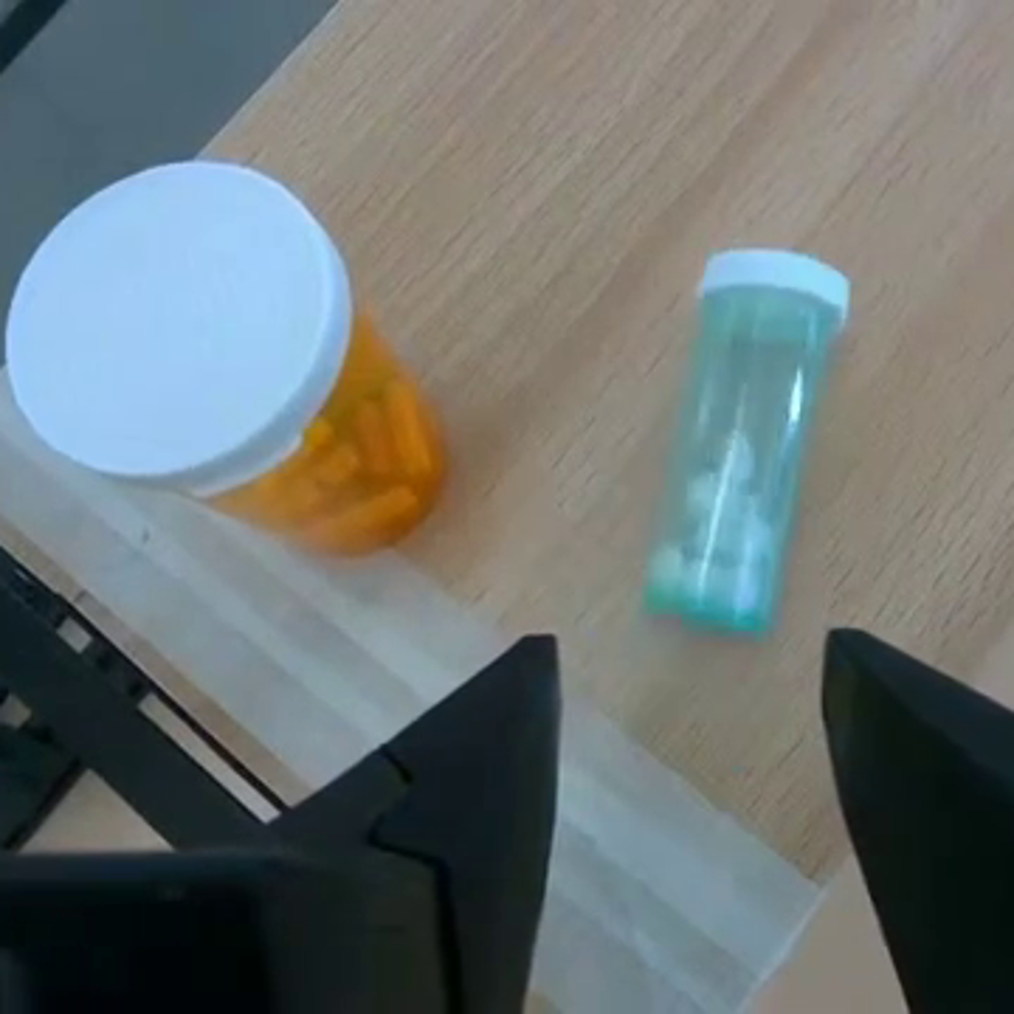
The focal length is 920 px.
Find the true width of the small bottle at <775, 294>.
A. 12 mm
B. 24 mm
B.
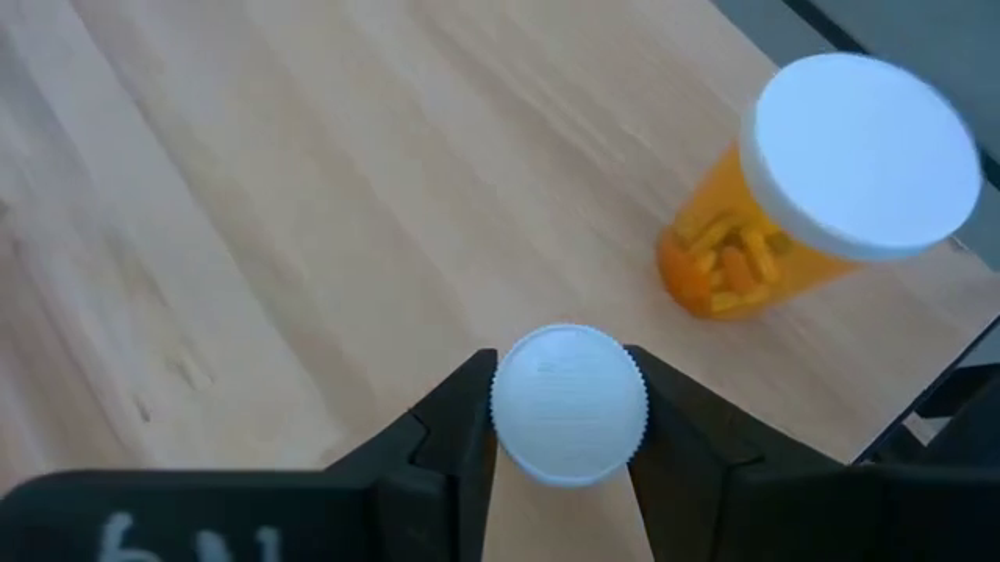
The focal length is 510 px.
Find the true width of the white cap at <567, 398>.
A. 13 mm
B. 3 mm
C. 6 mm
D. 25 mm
D.
